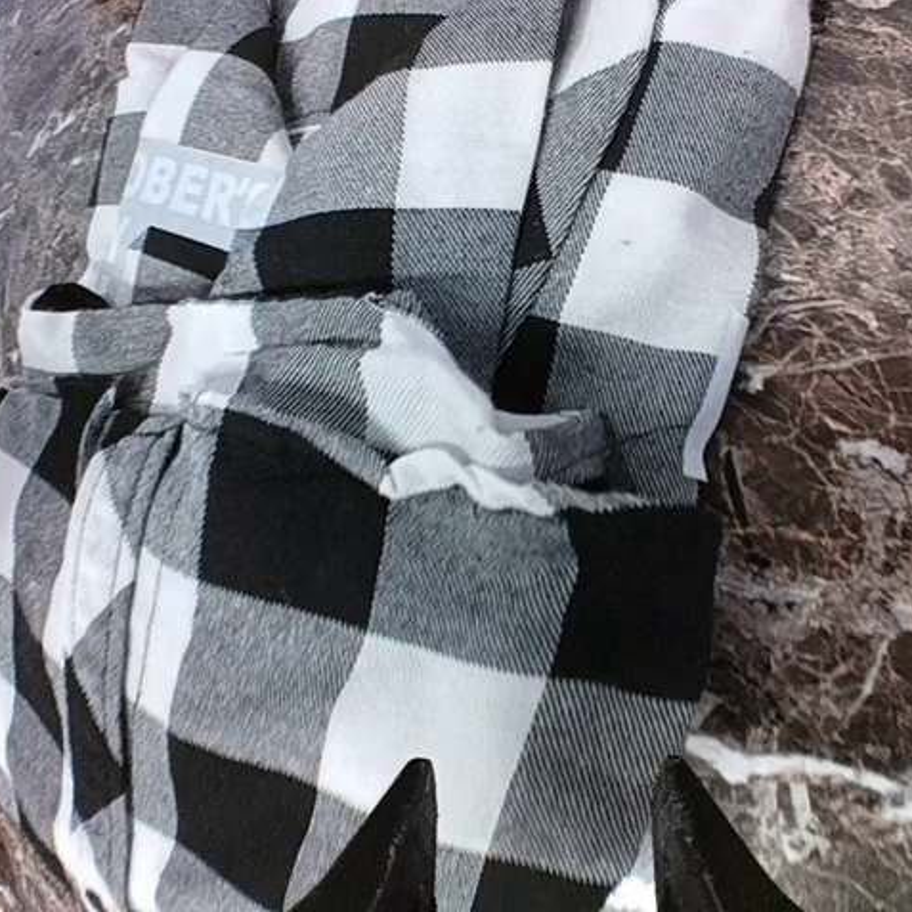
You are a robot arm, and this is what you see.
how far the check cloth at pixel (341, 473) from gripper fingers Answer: approximately 0.069 m
